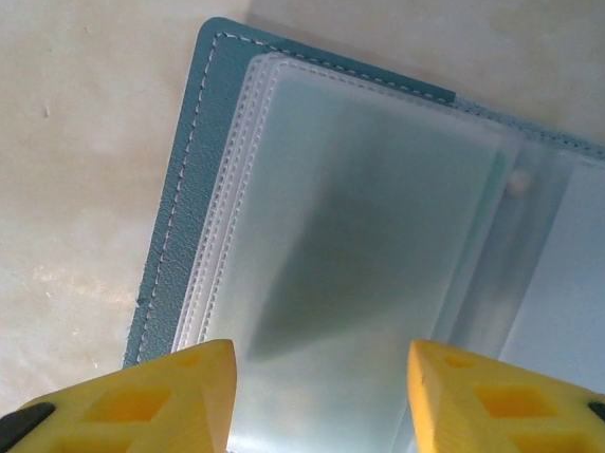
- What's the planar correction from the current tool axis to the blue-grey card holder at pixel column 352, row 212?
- right 0.007 m / up 0.030 m
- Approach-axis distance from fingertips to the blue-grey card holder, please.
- 0.015 m
